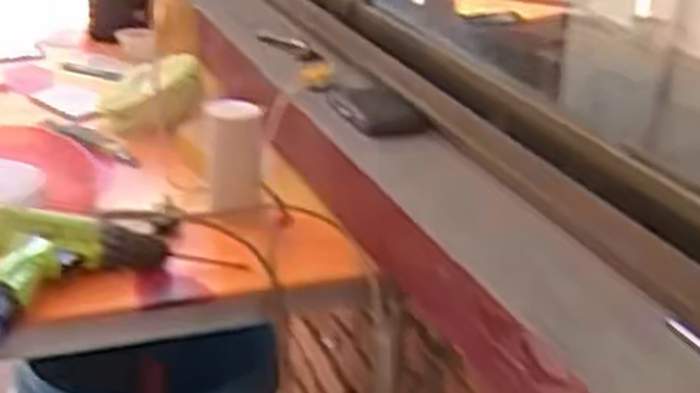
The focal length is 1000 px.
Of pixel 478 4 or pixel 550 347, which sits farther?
pixel 478 4

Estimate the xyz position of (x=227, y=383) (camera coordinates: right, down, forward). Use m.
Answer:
(-0.133, 0.201, 1.079)

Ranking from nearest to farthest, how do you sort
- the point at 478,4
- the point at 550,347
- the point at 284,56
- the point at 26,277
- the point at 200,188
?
the point at 550,347
the point at 26,277
the point at 200,188
the point at 284,56
the point at 478,4

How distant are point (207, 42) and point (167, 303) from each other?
0.67 meters

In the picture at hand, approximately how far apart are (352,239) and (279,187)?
133 mm

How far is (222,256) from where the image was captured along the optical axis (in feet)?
3.30

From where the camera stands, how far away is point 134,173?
120.2 centimetres

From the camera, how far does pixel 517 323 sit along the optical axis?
80.9 cm

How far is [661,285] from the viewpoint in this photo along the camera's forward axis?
0.78 m

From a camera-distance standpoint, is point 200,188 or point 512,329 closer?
point 512,329

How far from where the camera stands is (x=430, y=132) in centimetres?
108.4

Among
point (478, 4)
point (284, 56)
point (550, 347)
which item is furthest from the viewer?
point (478, 4)

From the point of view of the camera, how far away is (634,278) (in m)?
0.80

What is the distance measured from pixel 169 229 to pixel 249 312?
0.429 ft

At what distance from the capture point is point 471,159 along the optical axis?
1.01m

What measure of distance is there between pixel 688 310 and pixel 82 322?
51.8cm

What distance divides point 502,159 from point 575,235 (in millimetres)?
132

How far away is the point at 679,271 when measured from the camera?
0.77 metres

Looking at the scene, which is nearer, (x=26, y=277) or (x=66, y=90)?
(x=26, y=277)

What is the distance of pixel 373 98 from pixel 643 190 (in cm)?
44.8

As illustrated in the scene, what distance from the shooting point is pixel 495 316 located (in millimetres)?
819

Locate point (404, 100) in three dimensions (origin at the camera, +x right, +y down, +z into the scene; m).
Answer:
(0.063, -0.115, 1.200)

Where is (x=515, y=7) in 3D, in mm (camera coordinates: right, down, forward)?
(298, -345, 1846)
